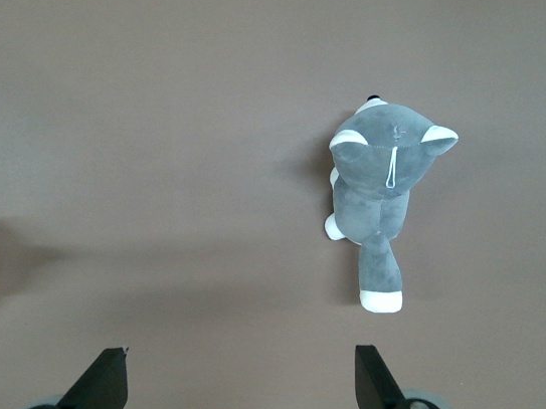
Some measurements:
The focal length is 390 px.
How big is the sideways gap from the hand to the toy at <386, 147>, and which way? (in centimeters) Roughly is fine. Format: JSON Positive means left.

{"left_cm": -14}

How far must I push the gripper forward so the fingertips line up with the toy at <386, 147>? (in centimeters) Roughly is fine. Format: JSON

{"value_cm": 27}

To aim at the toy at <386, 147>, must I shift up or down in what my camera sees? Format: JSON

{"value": "up"}

